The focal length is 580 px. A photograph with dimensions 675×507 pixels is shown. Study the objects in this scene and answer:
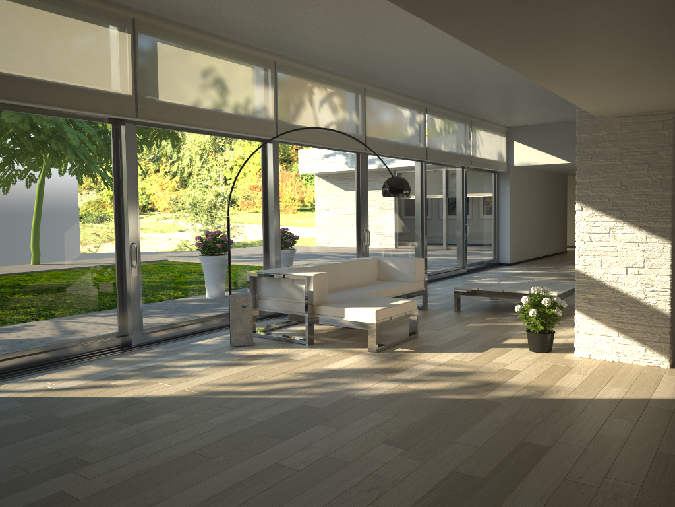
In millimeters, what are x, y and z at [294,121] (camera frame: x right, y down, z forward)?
(-511, -1489, 7021)

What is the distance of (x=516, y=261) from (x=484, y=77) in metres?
6.31

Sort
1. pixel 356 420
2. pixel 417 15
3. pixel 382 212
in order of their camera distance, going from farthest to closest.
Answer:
1. pixel 382 212
2. pixel 356 420
3. pixel 417 15

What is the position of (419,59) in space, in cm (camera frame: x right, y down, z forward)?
(99, -224, 704)

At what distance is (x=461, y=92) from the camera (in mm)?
8978

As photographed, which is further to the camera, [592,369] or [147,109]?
[147,109]

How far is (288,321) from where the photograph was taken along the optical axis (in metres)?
6.42

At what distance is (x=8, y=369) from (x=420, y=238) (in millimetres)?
6683

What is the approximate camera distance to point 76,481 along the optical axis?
2.70 m

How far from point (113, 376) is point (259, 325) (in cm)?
214

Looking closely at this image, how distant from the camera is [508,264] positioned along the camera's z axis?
13.0m

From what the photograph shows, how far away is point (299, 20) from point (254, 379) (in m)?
3.37

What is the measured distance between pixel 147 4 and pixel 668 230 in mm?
4642

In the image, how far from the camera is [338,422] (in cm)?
341

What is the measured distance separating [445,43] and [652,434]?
4577 mm

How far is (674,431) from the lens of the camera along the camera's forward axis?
320 cm

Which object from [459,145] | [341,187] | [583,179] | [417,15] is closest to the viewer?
[417,15]

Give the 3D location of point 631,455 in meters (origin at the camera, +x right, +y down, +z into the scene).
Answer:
(1.45, 1.04, 2.89)

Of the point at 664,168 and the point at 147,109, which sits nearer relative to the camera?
the point at 664,168

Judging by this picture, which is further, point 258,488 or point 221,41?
point 221,41

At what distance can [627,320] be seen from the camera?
4611 mm

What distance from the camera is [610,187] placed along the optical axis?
4.63 metres

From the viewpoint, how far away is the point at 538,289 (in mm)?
5029
